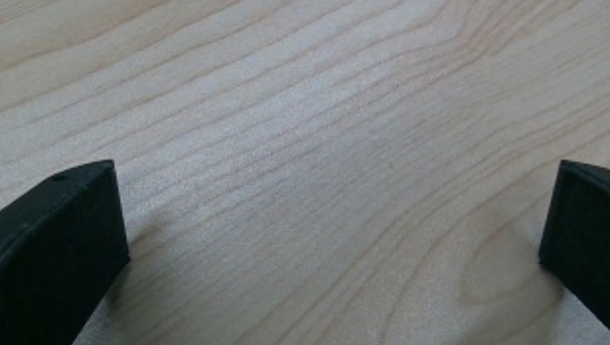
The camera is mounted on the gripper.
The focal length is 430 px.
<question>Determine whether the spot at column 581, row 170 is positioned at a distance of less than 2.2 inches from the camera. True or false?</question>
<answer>false</answer>
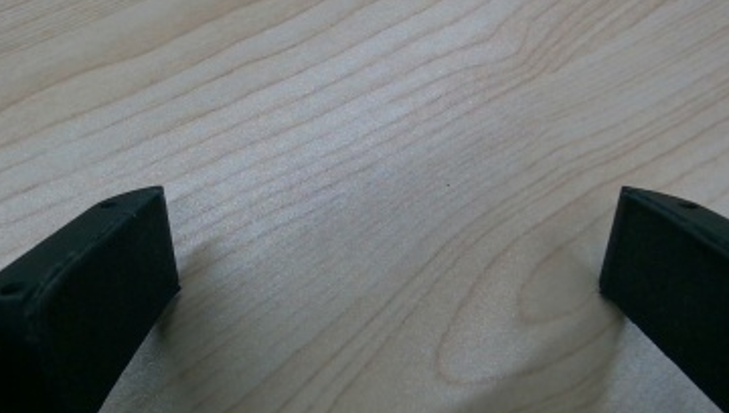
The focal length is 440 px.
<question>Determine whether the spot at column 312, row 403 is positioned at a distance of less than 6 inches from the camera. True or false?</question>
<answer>true</answer>
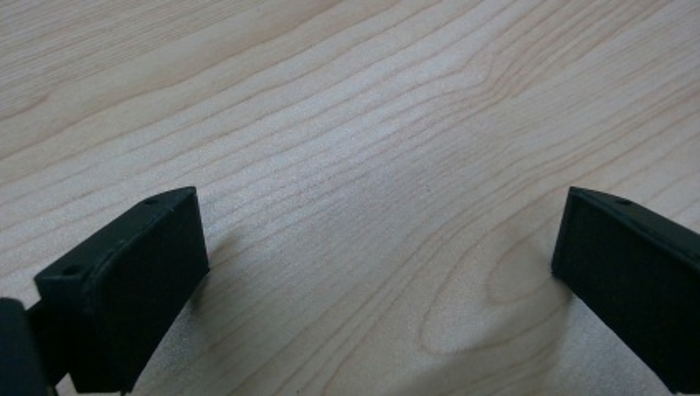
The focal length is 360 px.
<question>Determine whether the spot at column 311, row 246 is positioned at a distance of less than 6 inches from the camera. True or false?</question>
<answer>true</answer>
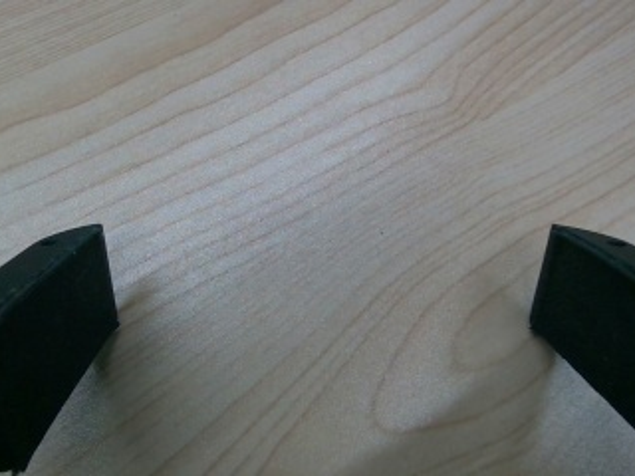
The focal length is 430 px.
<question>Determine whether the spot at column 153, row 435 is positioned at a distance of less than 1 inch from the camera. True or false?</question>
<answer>false</answer>
